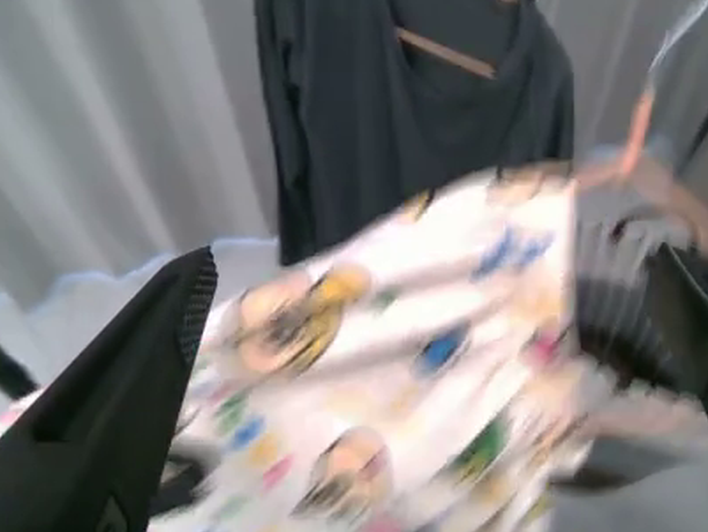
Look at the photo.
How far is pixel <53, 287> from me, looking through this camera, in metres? Depth: 1.565 metres.
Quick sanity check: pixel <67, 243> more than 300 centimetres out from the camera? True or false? False
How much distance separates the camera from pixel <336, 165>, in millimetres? About 807 millimetres from the camera.
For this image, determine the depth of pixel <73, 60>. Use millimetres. 1147 millimetres, roughly.
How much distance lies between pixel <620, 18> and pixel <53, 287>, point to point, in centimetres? Just about 164.8 centimetres.
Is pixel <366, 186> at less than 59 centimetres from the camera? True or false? False
